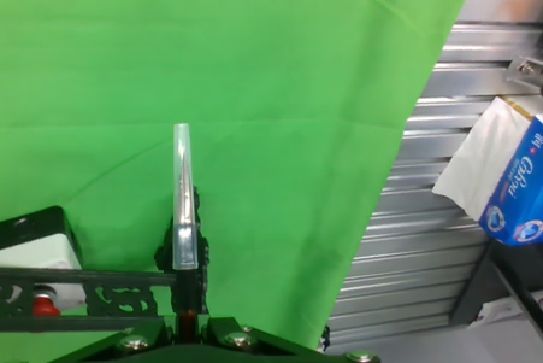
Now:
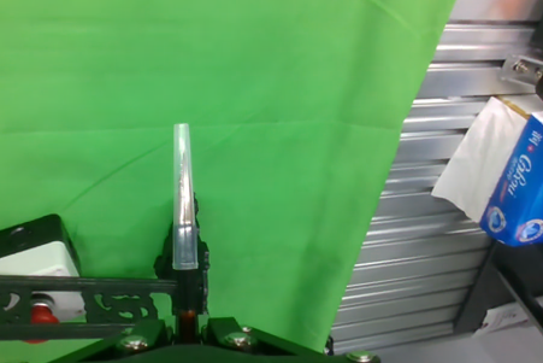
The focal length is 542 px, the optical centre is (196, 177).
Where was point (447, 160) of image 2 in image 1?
[449, 159]
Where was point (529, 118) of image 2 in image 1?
[532, 120]
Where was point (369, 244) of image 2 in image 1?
[368, 238]
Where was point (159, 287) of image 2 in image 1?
[159, 280]
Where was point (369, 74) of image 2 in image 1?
[373, 73]
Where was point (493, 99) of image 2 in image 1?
[497, 99]
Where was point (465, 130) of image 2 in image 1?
[468, 129]
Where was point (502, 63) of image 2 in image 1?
[508, 64]
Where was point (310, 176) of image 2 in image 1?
[311, 172]
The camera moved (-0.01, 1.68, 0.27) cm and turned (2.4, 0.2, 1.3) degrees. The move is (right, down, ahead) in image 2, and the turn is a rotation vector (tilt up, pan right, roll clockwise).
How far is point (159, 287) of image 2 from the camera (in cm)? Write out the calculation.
In image 1: (159, 280)
Lens distortion: small
Corrected for the turn = (159, 280) rotated by (-2.4, -0.2, -1.3) degrees = (159, 305)
Shift in y = 305 - 287 = 18 px
Pixels from centre = 305 - 177 = 128 px
Depth = (focal length * move down - pixels from centre * move ahead) / shift = (542 * 1.68 - 128 * 0.27) / 18 = (910.56 - 34.56) / 18 = 876 / 18 = 48.7 cm
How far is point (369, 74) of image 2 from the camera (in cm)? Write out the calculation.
In image 1: (373, 73)
Lens distortion: small
Corrected for the turn = (373, 73) rotated by (-2.4, -0.2, -1.3) degrees = (368, 93)
Shift in y = 93 - 74 = 19 px
Pixels from centre = 93 - 177 = -84 px
Depth = (focal length * move down - pixels from centre * move ahead) / shift = (542 * 1.68 - (-84) * 0.27) / 19 = (910.56 - (-22.68)) / 19 = 933.24 / 19 = 49.1 cm
